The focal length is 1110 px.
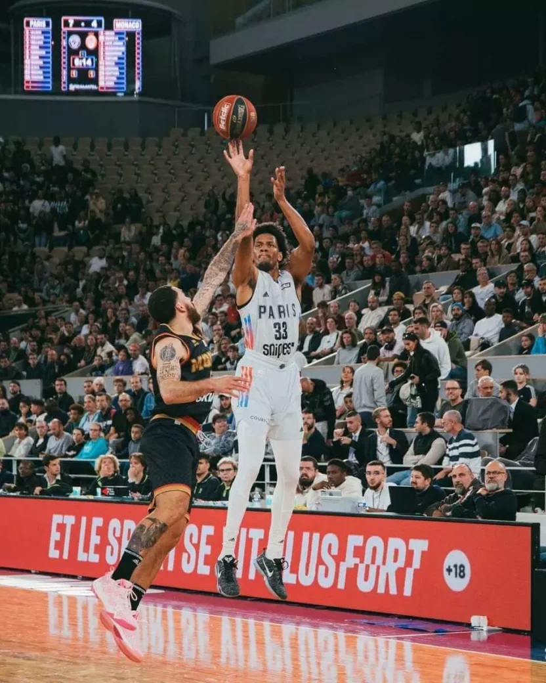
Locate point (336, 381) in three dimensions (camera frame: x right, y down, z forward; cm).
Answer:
(93, 59, 1628)

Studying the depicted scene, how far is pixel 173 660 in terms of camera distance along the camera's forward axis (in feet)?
25.3

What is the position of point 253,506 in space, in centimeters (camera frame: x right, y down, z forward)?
(-20, 171, 1155)

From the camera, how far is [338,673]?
286 inches

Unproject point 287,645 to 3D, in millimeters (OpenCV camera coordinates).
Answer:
(113, 2317, 8508)

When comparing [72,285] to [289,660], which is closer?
[289,660]

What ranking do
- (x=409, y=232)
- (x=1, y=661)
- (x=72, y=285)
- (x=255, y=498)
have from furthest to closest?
(x=72, y=285)
(x=409, y=232)
(x=255, y=498)
(x=1, y=661)

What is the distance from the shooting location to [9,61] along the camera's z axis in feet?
111

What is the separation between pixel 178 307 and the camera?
7.06m

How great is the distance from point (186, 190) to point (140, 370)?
11426mm

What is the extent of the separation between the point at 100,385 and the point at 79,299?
7.08 m

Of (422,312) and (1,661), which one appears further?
(422,312)

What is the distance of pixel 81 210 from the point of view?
28.3 metres

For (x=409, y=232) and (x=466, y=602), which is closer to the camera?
(x=466, y=602)

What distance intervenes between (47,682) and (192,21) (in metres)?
29.7

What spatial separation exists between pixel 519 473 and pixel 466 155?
9.18m

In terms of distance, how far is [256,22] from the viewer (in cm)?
2920

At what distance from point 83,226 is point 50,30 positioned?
283 inches

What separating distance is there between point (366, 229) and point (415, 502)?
10253mm

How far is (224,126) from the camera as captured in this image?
7.71 meters

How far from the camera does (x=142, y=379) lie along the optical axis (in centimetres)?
1814

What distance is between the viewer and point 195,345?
7.05m

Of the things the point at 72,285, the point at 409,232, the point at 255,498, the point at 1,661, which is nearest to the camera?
the point at 1,661
